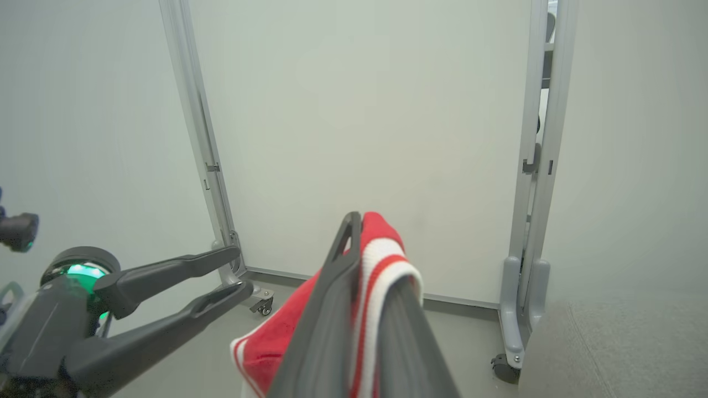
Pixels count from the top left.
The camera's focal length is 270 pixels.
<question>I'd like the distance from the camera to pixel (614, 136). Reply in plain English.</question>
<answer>From the viewpoint of this photo, pixel (614, 136) is 22.1 in away.</answer>
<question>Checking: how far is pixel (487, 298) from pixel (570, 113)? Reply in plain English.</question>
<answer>The 3D distance between pixel (487, 298) and pixel (570, 113) comes to 20.5 in.</answer>
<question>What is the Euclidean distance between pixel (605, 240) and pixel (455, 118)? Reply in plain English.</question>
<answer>The vector from pixel (605, 240) to pixel (455, 118) has a length of 18.0 in.</answer>
